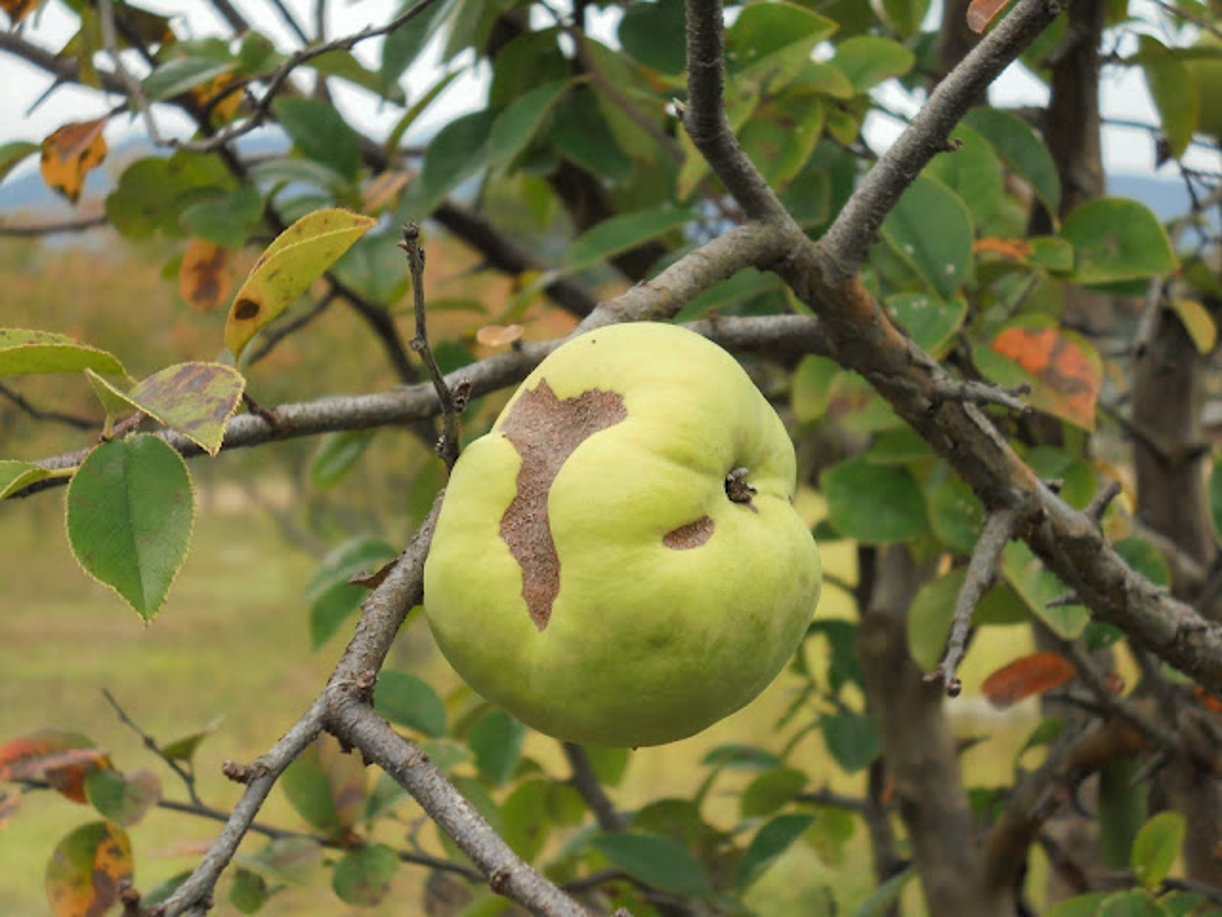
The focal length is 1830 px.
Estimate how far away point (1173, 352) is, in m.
0.963
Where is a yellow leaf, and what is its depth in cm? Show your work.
Position in the image: (291, 270)
Edge pixels: (226, 346), (348, 211)
Apparent size = sqrt((348 - 226)^2 + (346 - 211)^2) = 182 px
Actual size ≈ 4.5 cm
Distance from the camera = focal length * actual size / apparent size = 1830 * 4.5 / 182 = 45.2 cm
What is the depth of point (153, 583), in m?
0.425
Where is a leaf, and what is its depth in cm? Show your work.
Position in the image: (132, 518)
Edge pixels: (128, 440), (146, 619)
Apparent size = sqrt((146 - 128)^2 + (619 - 440)^2) = 180 px
Actual size ≈ 4.2 cm
Distance from the camera = focal length * actual size / apparent size = 1830 * 4.2 / 180 = 42.7 cm
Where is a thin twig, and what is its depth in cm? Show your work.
Position in the image: (426, 350)
Edge pixels: (407, 224), (453, 469)
Apparent size = sqrt((453 - 407)^2 + (469 - 224)^2) = 249 px
Actual size ≈ 5.7 cm
Distance from the camera = focal length * actual size / apparent size = 1830 * 5.7 / 249 = 41.9 cm
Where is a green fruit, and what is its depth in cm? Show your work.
Position in the image: (623, 543)
Edge pixels: (562, 738), (692, 333)
Apparent size = sqrt((692 - 562)^2 + (738 - 333)^2) = 425 px
Actual size ≈ 9.8 cm
Distance from the camera = focal length * actual size / apparent size = 1830 * 9.8 / 425 = 42.2 cm
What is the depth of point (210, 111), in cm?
86.2
